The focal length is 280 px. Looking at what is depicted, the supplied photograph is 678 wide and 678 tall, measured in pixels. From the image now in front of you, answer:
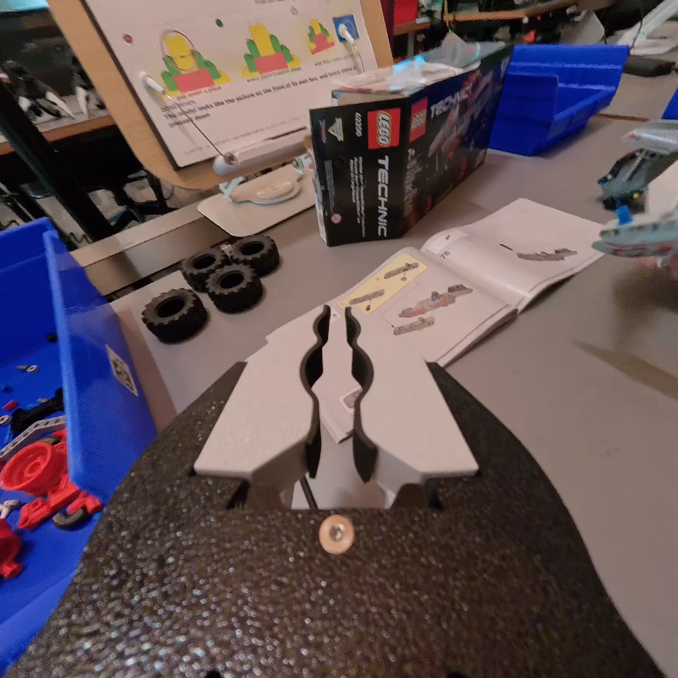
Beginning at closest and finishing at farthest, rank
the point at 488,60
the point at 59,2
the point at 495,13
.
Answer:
the point at 59,2
the point at 488,60
the point at 495,13

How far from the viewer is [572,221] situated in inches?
13.36

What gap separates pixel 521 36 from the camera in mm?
2317

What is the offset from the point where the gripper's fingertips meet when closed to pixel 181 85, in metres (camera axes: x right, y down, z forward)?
(-0.153, -0.230, 0.123)

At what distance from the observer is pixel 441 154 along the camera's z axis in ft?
1.122

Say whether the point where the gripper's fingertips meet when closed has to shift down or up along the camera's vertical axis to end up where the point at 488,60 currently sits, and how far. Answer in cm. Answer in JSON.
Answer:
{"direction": "up", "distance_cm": 30.8}

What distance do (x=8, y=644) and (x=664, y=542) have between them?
1.003ft

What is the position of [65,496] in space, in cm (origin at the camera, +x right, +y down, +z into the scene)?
(-18.1, 10.4, 18.8)

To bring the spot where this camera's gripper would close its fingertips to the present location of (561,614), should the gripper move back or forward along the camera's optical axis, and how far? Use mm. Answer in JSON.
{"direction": "back", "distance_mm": 111}

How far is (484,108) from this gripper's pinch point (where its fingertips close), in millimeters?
414

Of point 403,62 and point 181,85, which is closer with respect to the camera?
point 181,85

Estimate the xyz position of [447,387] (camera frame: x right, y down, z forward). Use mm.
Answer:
(33, 15, 87)

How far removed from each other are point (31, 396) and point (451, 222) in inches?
18.82

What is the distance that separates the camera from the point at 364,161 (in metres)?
0.290

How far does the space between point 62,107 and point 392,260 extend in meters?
1.554

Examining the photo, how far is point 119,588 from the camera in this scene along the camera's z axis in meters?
0.046

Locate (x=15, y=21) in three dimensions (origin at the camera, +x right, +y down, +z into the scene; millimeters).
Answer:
(-1338, -1314, 1176)

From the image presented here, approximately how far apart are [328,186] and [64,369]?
275 mm

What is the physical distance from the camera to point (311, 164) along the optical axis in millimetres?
300

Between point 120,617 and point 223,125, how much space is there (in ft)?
1.235

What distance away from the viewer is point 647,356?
0.219m

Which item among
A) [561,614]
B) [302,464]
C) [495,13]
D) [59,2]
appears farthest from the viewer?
[495,13]

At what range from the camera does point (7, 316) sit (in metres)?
0.269

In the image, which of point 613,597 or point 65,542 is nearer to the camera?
point 613,597

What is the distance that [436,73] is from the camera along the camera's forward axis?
286mm

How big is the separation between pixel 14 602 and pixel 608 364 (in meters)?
0.416

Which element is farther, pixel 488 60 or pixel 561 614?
pixel 488 60
